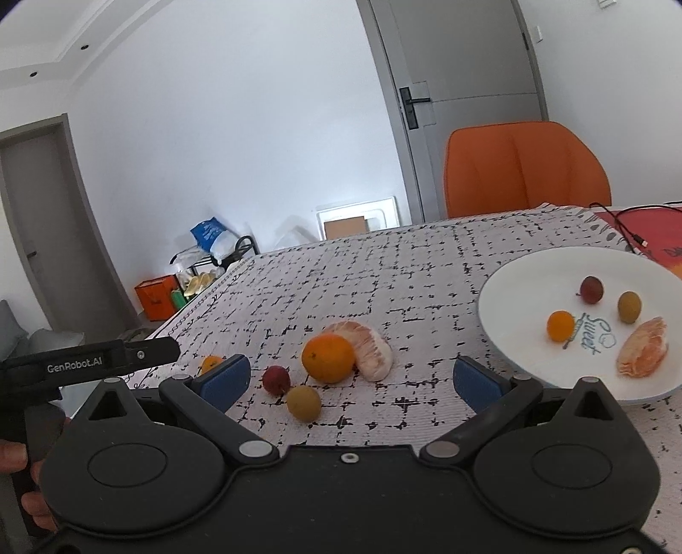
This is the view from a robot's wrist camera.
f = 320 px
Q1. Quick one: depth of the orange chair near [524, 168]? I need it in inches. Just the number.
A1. 27.8

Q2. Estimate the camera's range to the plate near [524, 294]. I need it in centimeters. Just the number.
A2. 25.8

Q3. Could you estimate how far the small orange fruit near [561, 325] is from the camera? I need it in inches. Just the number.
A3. 8.1

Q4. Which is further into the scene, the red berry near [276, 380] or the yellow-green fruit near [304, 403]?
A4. red berry

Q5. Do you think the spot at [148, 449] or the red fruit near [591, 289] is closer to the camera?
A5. spot at [148, 449]

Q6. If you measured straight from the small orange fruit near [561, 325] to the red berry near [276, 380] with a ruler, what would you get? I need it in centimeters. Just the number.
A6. 23.3

